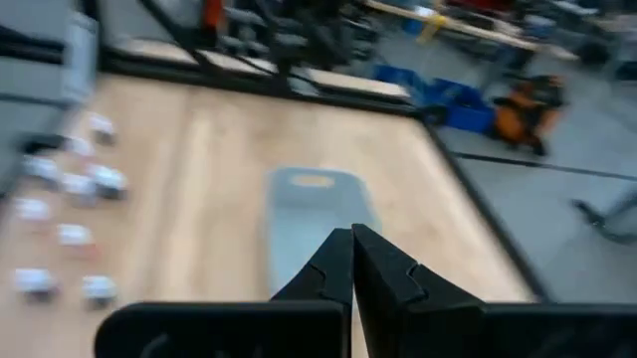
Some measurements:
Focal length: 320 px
1. Given the wrist camera frame, should the end effector be moved up or down to point directly at the white cap at x=98, y=286?
(1) down
(2) up
1
2. In the left-right direction, how far is the white cap at x=98, y=286 from the fingers?
(1) left by 229 mm
(2) right by 229 mm
1
3. Along the approach axis only, how far from the fingertips to the white cap at x=98, y=286?
(1) 161 mm
(2) 339 mm
1
